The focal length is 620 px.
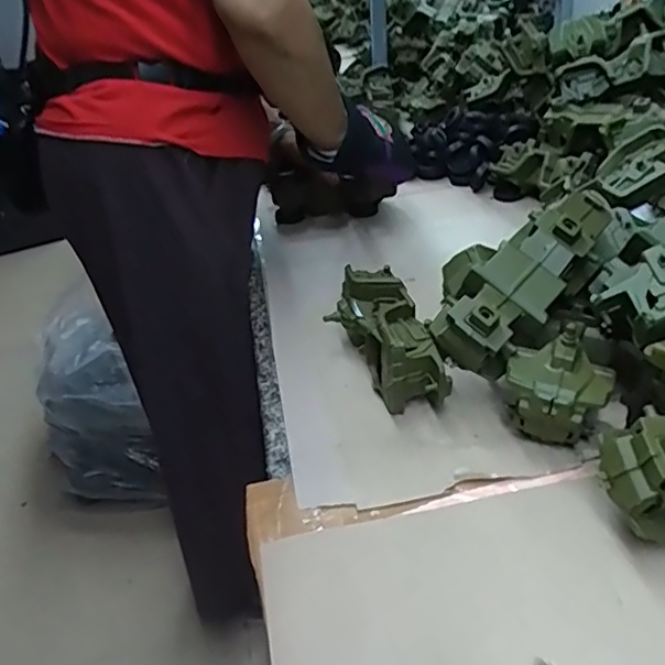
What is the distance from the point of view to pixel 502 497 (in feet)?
1.521

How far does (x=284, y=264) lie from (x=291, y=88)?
0.800 feet

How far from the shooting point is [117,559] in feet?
4.722

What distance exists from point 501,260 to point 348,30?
248.2cm

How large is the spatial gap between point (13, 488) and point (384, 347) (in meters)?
1.381

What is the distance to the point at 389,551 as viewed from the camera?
1.407 feet

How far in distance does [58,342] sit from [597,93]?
141.7 cm

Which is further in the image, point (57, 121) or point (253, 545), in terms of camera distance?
point (57, 121)

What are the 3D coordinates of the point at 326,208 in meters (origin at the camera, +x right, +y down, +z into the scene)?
(-0.010, -0.200, 1.006)

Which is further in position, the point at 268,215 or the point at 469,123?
the point at 469,123

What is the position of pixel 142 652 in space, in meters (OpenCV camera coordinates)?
(-0.353, 0.594, 1.154)

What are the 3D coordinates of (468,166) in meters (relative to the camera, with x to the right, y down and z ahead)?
(0.231, -0.281, 1.053)

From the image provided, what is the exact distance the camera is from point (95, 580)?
1.447 meters

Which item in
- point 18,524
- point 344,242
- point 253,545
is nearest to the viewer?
point 253,545

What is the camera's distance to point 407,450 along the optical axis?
1.698ft

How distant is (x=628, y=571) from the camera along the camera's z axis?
15.88 inches

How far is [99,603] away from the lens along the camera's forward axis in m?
1.430

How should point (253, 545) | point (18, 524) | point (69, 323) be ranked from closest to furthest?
point (253, 545)
point (18, 524)
point (69, 323)

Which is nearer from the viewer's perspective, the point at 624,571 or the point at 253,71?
the point at 624,571

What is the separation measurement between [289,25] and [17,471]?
1.416m

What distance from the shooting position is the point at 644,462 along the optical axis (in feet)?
1.253

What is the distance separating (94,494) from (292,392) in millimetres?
1018

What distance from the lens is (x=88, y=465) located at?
4.656 feet
